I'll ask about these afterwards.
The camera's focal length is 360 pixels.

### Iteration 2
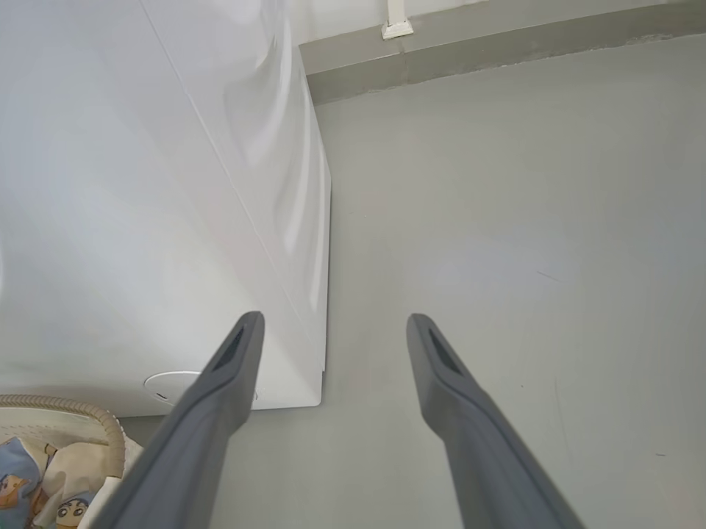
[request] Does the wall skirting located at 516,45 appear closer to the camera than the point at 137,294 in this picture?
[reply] no

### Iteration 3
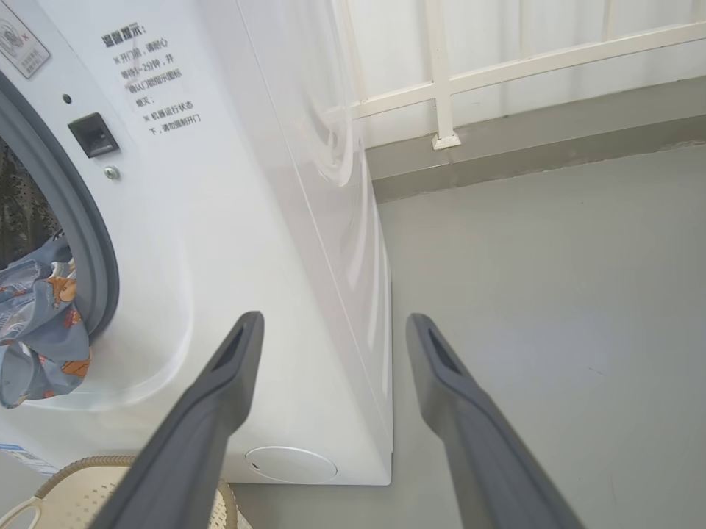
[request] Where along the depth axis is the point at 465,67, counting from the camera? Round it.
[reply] about 0.72 m
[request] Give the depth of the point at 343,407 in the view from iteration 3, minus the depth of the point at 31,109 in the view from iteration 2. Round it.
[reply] 0.17 m
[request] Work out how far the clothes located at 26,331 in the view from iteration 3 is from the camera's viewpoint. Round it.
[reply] about 0.24 m
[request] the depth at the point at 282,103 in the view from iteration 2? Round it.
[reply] about 0.31 m
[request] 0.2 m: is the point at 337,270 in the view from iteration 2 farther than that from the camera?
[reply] yes
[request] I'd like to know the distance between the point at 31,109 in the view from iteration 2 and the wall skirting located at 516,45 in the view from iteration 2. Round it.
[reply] about 0.73 m
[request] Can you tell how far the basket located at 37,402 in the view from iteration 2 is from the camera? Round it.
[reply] about 0.28 m
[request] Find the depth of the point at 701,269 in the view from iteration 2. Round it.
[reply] about 0.36 m
